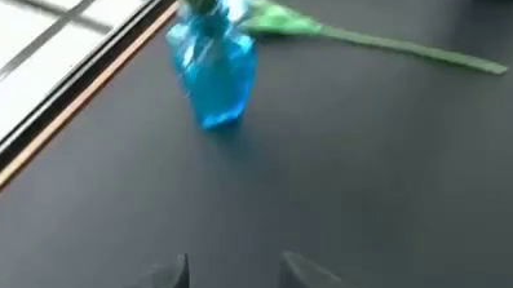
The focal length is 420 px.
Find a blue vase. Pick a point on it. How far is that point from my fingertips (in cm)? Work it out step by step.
Where the fingertips would meet: pixel (238, 273), depth ~ 11.0 cm
Blue vase: pixel (212, 48), depth ~ 36.2 cm
Forward = object depth - fingertip depth = 36.2 - 11.0 = 25.2 cm
Right of the fingertips ~ 0.1 cm
Down from the fingertips ~ -15.0 cm
Distance = sqrt(forward**2 + right**2 + down**2) = sqrt(25.2**2 + 0.1**2 + (-15.0)**2) = 29.3 cm
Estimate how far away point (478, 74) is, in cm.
44.0
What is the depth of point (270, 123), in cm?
43.8
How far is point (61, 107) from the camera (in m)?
0.48
